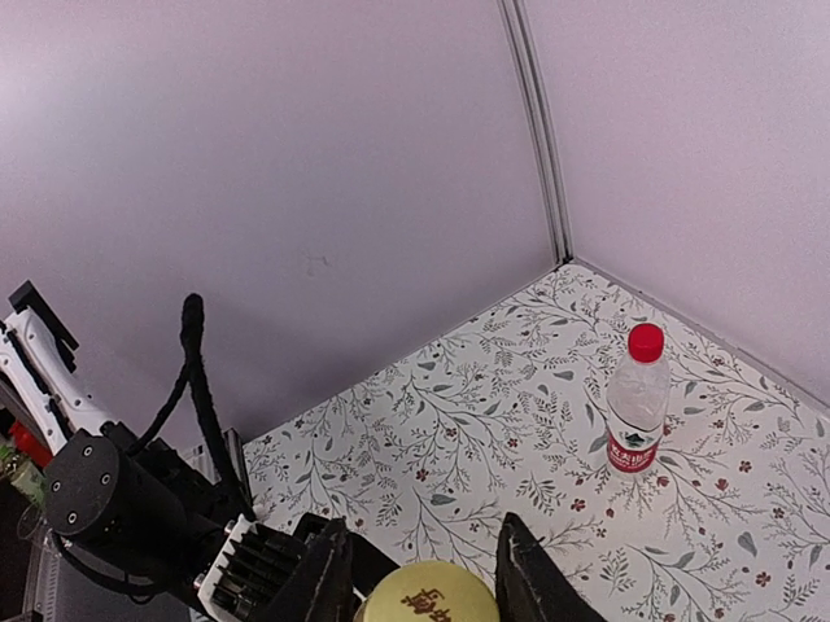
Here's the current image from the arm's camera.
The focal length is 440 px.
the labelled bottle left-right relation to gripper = right
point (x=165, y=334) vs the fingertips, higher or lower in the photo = higher
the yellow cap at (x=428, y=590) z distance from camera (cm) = 7.7
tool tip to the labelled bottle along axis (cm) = 22.8
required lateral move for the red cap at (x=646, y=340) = right
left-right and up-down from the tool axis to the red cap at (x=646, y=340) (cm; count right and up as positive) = 19.0, -7.7
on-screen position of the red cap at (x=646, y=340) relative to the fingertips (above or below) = above
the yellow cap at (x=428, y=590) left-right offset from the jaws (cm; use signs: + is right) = 0.1
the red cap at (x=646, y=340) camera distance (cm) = 33.2
